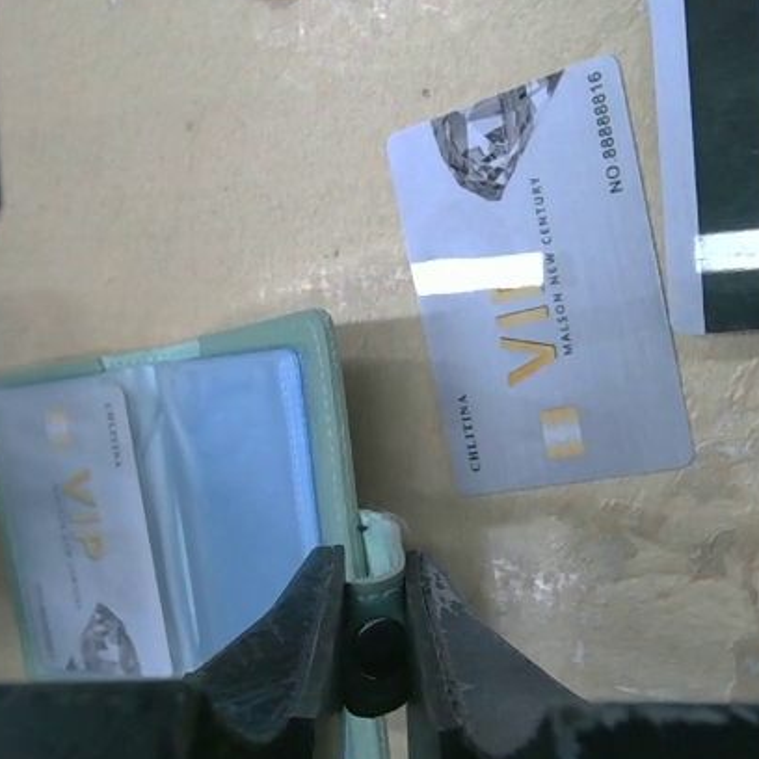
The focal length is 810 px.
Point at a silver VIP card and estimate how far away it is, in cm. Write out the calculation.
Position in the image: (516, 172)
Edge pixels: (501, 93), (578, 480)
Span in pixels = √((578 - 501)² + (480 - 93)²) = 395 px
True span ≈ 8.5 cm
Depth = focal length × true span / span in pixels = 810 × 8.5 / 395 = 17.4 cm
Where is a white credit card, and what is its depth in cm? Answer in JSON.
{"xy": [60, 438], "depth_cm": 23.2}
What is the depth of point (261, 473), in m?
0.173
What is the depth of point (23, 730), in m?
0.033
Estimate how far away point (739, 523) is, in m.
0.163
